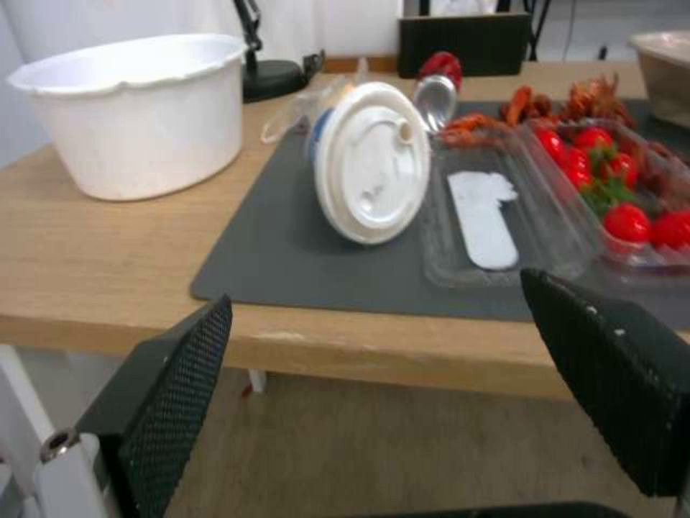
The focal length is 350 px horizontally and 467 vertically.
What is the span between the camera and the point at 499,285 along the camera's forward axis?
23.0cm

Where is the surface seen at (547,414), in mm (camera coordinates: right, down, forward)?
(618, 346, 1055)

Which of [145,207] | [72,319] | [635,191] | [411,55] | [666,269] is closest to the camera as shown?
[666,269]

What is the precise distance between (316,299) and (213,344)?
139 mm

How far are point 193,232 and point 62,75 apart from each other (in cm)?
25.0

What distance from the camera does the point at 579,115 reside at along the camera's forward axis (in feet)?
1.317

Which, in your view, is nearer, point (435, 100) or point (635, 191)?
point (635, 191)

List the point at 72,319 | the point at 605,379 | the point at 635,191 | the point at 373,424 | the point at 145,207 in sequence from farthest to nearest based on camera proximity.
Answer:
the point at 373,424
the point at 145,207
the point at 635,191
the point at 72,319
the point at 605,379

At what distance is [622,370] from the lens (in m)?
0.076

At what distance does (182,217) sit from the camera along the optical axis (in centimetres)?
34.0

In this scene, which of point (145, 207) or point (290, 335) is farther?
point (145, 207)

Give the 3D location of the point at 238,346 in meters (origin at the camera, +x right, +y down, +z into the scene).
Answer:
(-0.069, 0.041, 0.228)

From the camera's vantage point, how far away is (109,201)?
37.3cm

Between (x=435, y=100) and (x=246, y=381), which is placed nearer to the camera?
(x=435, y=100)

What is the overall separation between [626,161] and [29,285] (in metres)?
0.500

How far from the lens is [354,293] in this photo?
24.3cm

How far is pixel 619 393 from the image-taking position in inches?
3.03

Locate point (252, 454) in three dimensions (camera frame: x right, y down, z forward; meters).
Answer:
(-0.268, 0.422, 1.026)

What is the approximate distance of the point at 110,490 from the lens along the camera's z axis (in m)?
0.068

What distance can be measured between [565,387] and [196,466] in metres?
1.068

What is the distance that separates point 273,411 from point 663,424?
114.1cm

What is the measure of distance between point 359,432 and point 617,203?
91.1 centimetres

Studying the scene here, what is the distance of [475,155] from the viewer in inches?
14.76
